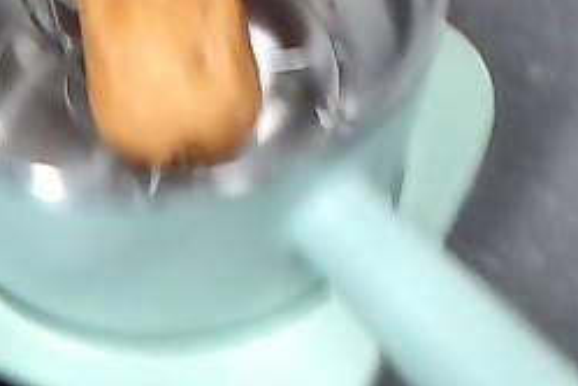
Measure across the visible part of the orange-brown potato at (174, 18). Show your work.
Actual size ≈ 4.4 cm
Edge pixels: (83, 35), (245, 6)
Apparent size = √((245 - 83)² + (35 - 6)²) = 165 px
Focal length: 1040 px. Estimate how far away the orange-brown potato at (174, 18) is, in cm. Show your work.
Depth = focal length × actual size / apparent size = 1040 × 4.4 / 165 = 27.7 cm
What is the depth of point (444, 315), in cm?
24.4
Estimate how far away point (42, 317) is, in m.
0.31
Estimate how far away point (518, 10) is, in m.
0.45
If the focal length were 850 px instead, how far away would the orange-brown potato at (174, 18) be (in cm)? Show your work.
Depth = focal length × actual size / apparent size = 850 × 4.4 / 165 = 22.7 cm
